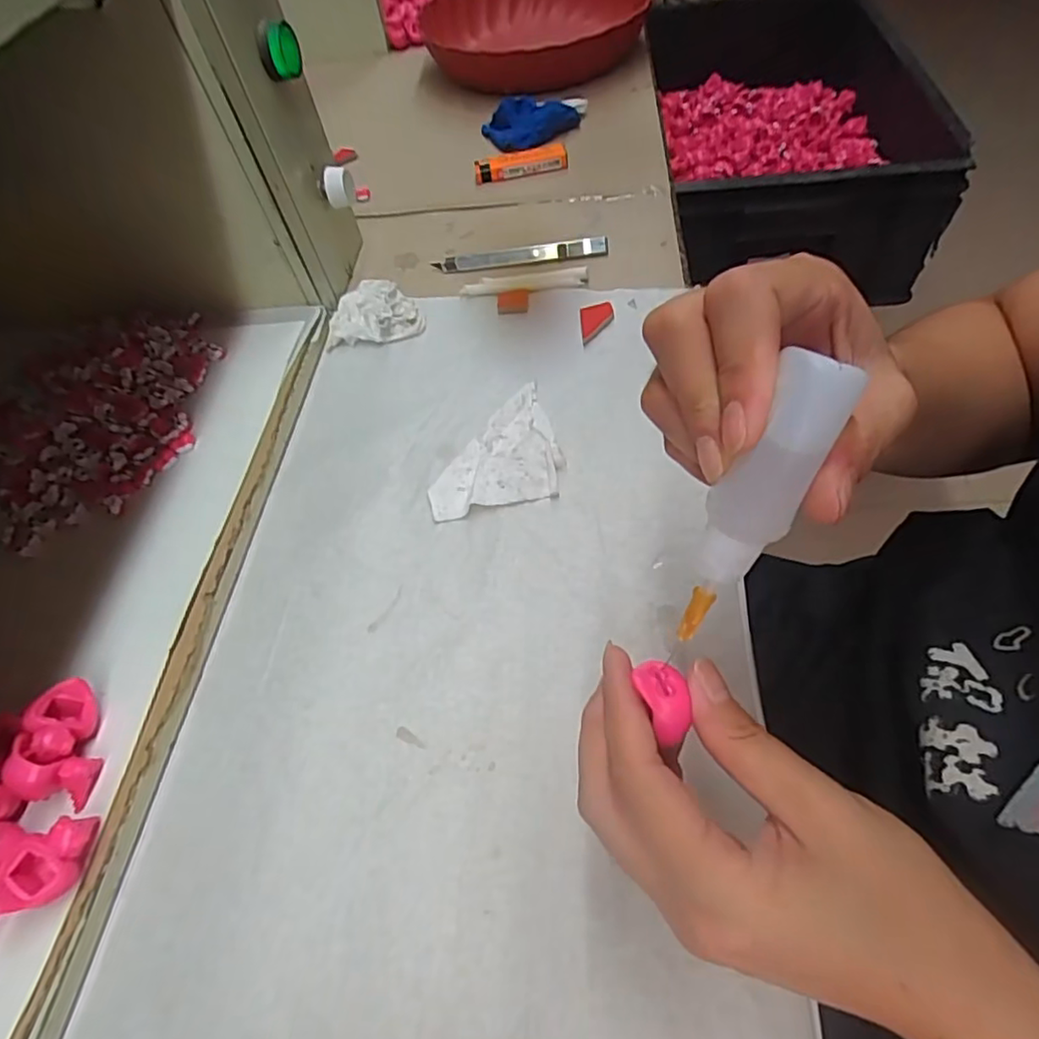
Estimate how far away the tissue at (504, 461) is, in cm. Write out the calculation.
Edge pixels: (427, 493), (564, 461)
Physical span: about 8.0 cm
Span in pixels = sqrt((564 - 427)^2 + (493 - 461)^2) = 141 px
Focal length: about 610 px
Depth = focal length * physical span / span in pixels = 610 * 8.0 / 141 = 34.6 cm
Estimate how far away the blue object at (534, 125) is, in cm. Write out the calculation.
Edge pixels: (482, 125), (579, 124)
Physical span: about 8.8 cm
Span in pixels = sqrt((579 - 482)^2 + (125 - 124)^2) = 97 px
Depth = focal length * physical span / span in pixels = 610 * 8.8 / 97 = 55.3 cm
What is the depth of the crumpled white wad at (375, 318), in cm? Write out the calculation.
Edge pixels: (329, 327), (424, 317)
Physical span: about 6.8 cm
Span in pixels = sqrt((424 - 329)^2 + (327 - 317)^2) = 96 px
Depth = focal length * physical span / span in pixels = 610 * 6.8 / 96 = 43.2 cm
